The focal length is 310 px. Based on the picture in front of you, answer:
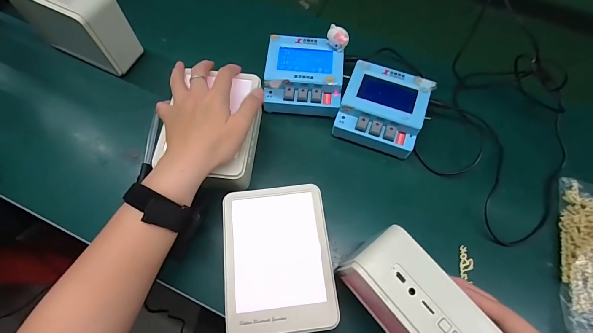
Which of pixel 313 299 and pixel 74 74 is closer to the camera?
pixel 313 299

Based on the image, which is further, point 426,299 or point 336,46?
point 336,46

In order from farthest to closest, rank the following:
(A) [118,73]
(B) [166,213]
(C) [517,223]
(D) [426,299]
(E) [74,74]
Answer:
(E) [74,74], (A) [118,73], (C) [517,223], (B) [166,213], (D) [426,299]

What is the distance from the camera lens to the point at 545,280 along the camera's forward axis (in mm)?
340

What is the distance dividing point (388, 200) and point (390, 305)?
0.554 feet

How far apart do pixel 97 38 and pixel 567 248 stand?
606mm

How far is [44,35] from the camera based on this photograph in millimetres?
450

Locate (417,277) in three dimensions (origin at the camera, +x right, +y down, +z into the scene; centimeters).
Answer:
(9.5, 8.8, 24.0)

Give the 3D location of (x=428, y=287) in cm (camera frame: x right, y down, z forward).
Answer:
(10.3, 9.4, 23.7)

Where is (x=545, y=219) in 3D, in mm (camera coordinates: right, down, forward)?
(297, 64, 365)

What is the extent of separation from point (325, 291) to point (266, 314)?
0.06 meters

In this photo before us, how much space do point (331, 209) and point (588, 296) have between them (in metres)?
0.28

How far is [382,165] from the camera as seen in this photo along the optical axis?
0.39m

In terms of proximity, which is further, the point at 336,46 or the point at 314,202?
the point at 336,46

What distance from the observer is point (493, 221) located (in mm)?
349

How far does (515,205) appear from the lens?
1.207ft

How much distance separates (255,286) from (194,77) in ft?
0.77

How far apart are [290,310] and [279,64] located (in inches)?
11.47

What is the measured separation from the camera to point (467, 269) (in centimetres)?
34.0

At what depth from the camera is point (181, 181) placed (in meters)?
0.29

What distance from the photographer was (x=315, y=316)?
27.8cm

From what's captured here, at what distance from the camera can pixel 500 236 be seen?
0.35m

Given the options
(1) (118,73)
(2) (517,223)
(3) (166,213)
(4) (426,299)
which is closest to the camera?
(4) (426,299)
